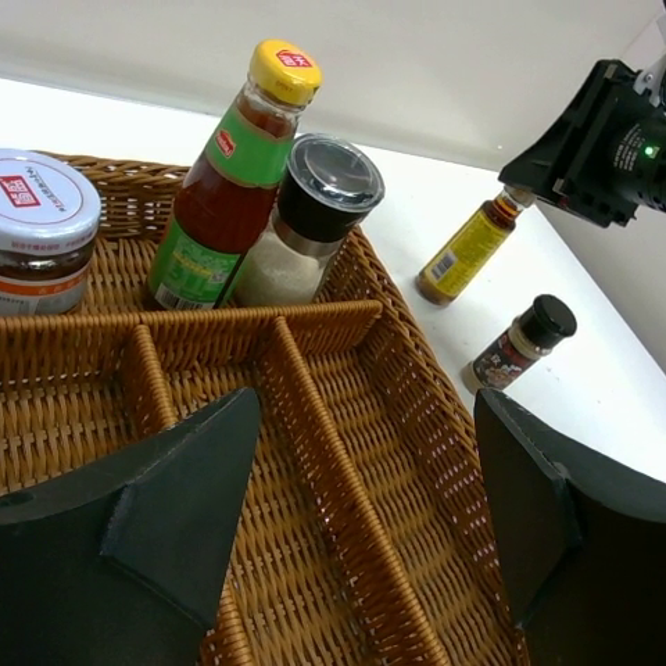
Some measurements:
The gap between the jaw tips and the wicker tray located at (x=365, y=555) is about 172 millimeters.
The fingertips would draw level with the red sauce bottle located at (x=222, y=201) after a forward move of 156 millimeters.
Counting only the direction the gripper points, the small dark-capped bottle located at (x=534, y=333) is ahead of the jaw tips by 193 millimeters.
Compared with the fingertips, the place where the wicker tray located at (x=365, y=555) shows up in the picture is lower.
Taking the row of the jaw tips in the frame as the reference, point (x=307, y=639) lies below it.
